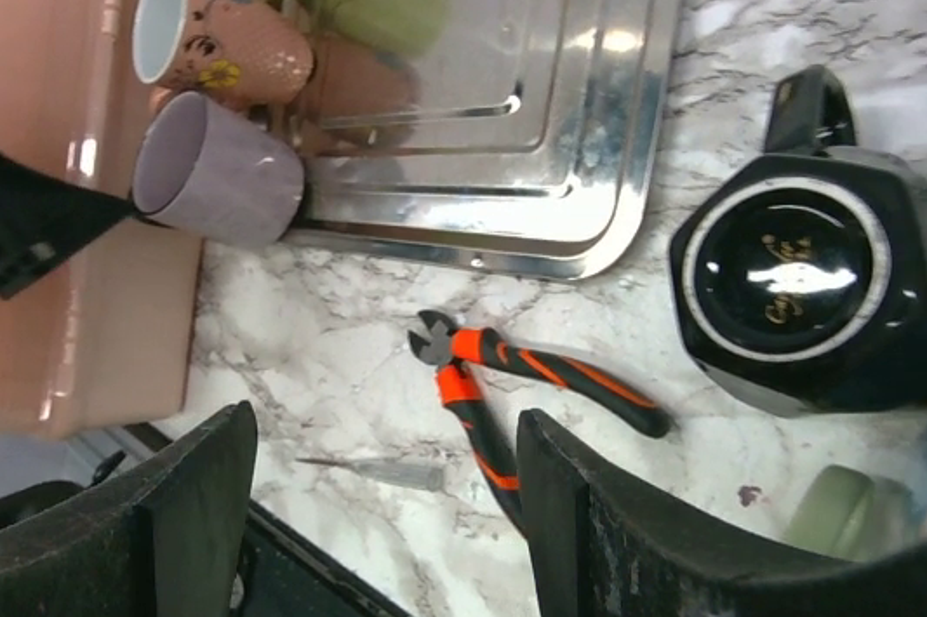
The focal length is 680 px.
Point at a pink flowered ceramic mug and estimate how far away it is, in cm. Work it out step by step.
Pixel: (207, 35)
Opposite edges: (136, 12), (312, 60)
Size in the image = sqrt((312 - 136)^2 + (60 - 12)^2) = 182 px
Real size: about 12.2 cm
Depth = focal length * real size / size in the image = 680 * 12.2 / 182 = 45.6 cm
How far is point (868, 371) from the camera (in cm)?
15.9
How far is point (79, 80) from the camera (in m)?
0.482
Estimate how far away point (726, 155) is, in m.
0.287
